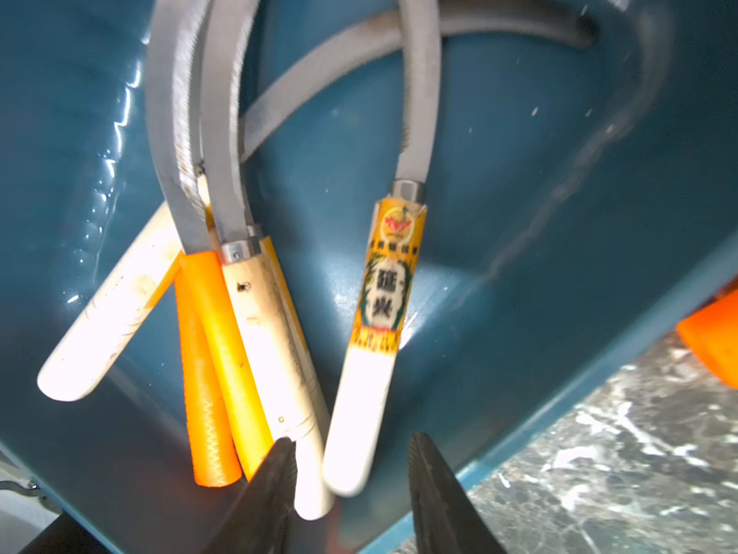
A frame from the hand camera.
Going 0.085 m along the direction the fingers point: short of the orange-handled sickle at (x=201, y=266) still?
No
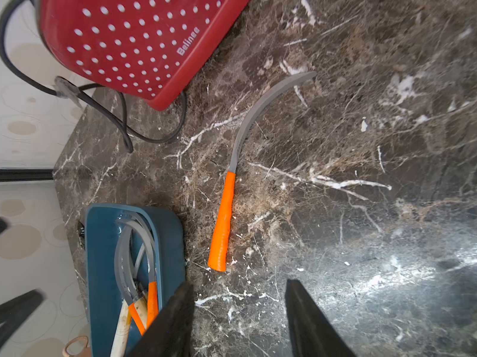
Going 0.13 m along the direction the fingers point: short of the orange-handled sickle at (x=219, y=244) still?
Yes
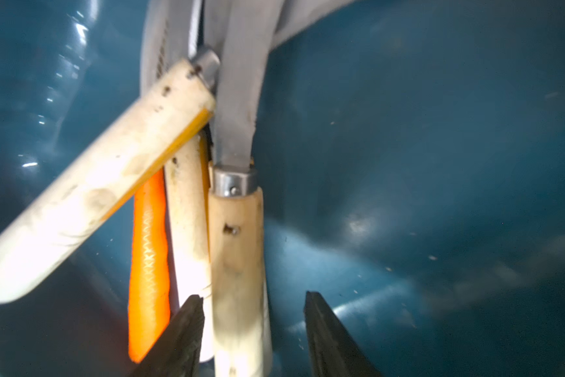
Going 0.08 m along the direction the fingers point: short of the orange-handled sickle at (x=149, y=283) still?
No
